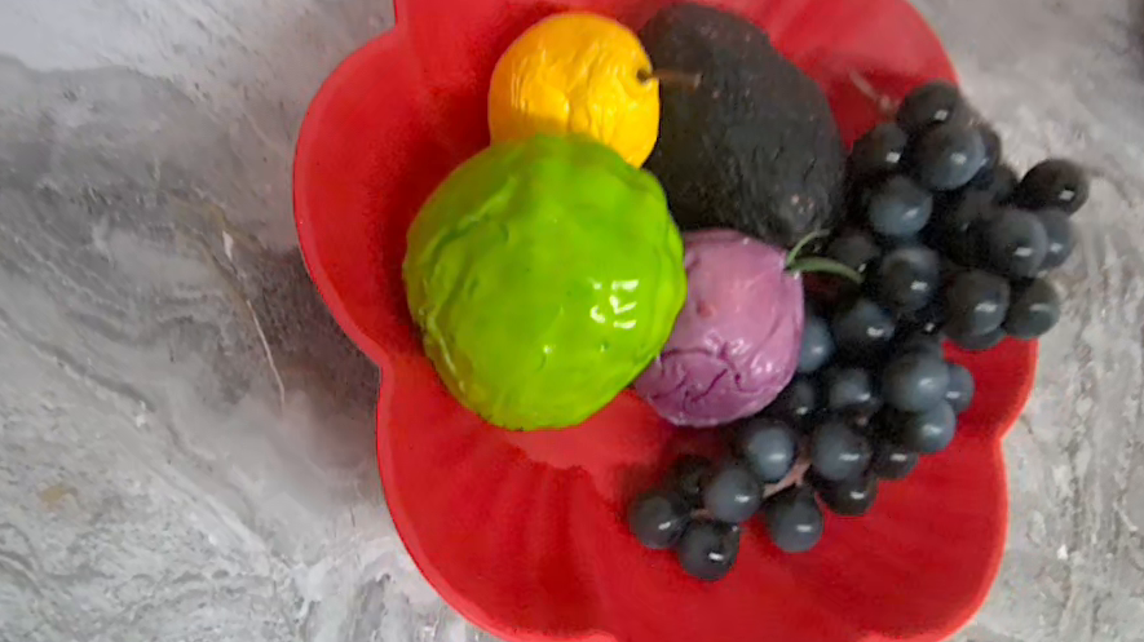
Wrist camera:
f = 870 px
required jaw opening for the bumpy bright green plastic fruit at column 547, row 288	71 millimeters
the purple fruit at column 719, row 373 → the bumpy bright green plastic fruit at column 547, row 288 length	68 millimeters
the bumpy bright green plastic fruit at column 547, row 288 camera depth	221 millimeters
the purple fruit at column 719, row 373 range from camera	257 millimeters
